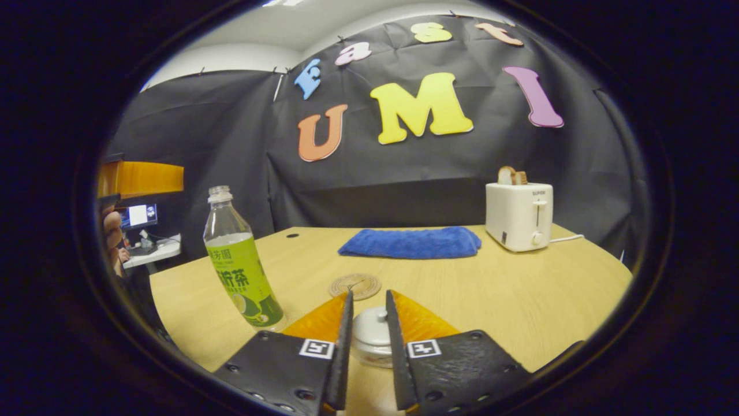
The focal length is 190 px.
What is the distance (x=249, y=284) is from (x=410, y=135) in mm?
646

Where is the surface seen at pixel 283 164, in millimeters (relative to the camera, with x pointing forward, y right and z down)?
(893, -468, -290)

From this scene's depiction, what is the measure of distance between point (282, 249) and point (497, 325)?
595 millimetres

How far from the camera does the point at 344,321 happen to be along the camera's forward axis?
9.4cm

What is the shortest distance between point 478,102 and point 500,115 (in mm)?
93

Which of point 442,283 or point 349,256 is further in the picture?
point 349,256

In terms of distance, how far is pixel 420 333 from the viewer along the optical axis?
0.252ft

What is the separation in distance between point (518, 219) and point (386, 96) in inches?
26.52

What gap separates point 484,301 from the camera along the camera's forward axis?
0.200m

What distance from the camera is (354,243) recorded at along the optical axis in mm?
499

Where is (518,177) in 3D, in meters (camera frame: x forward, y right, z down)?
(0.342, 0.363, -0.097)

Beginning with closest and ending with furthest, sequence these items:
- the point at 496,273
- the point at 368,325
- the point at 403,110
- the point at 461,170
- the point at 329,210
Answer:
1. the point at 368,325
2. the point at 496,273
3. the point at 461,170
4. the point at 403,110
5. the point at 329,210

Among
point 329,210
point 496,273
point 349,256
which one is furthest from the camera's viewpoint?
point 329,210

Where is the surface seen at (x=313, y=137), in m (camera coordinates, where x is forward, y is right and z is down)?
(0.802, -0.272, -0.404)

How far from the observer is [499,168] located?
1.505ft

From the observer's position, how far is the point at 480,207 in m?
0.521

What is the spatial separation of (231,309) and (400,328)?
310mm

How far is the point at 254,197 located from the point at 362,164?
655mm

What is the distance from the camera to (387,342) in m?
0.091

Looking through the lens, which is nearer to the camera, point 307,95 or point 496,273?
point 496,273

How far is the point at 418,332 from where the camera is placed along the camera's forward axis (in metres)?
0.078

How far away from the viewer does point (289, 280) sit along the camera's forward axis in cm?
33.3

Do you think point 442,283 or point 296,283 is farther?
point 296,283
